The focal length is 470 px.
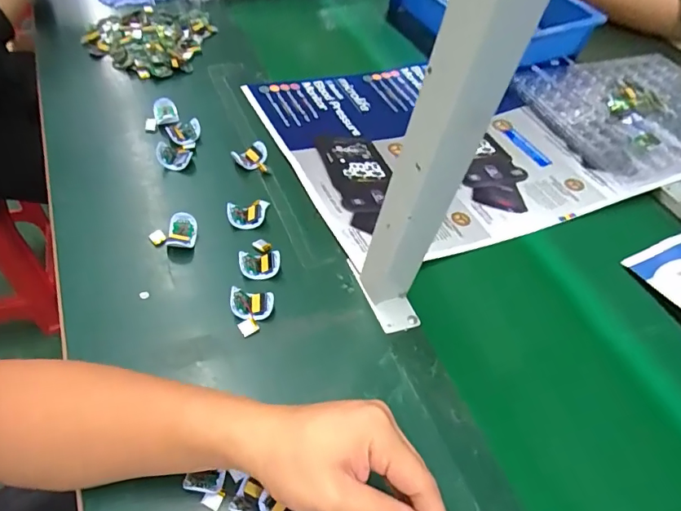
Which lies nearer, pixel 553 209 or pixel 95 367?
pixel 95 367

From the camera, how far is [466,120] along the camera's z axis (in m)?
0.330

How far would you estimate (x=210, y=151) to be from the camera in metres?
0.624

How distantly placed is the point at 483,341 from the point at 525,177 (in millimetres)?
233

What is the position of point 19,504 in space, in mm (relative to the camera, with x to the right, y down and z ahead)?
(-346, 268, 441)

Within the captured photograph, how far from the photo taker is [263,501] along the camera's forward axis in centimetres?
33.6

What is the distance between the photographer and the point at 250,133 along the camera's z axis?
65.0cm

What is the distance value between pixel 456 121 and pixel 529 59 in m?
0.587

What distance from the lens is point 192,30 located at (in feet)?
2.586

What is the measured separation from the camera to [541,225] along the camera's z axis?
2.050 feet

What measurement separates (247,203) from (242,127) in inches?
6.03

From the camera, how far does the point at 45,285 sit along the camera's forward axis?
1101 millimetres

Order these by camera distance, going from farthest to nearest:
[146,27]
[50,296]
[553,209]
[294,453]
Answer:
[50,296] → [146,27] → [553,209] → [294,453]

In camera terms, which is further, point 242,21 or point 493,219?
point 242,21

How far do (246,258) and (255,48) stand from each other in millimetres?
714

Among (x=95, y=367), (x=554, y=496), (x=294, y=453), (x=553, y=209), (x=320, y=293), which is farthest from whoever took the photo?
(x=553, y=209)

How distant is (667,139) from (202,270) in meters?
0.673

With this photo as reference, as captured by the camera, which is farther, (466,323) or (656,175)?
(656,175)

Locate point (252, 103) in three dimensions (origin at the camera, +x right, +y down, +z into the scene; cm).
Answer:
(-13.3, -22.0, 70.1)

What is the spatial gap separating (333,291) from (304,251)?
6.5 centimetres

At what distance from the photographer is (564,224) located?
62.9cm

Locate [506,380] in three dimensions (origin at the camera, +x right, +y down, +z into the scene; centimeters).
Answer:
(19.8, 15.6, 60.1)

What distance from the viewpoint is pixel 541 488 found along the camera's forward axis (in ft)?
1.917
